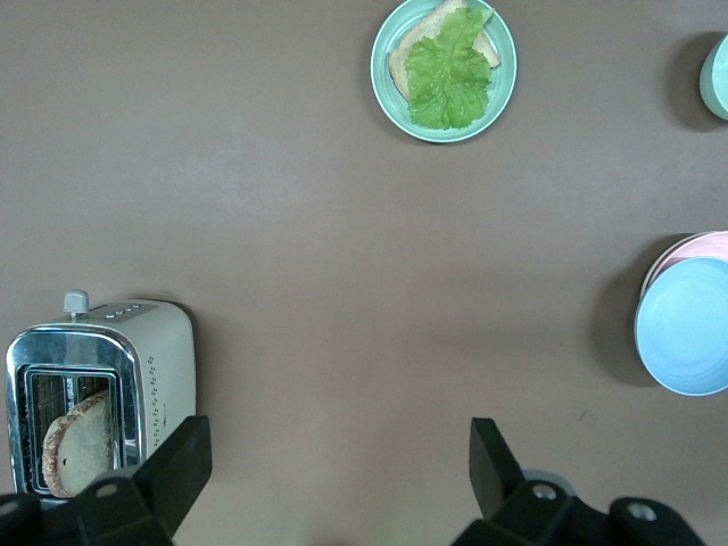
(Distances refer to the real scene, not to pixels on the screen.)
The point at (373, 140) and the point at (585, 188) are 12.4 inches apart.
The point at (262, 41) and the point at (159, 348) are 17.2 inches apart.
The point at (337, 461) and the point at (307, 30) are 25.2 inches apart.
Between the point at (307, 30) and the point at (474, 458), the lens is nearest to the point at (474, 458).
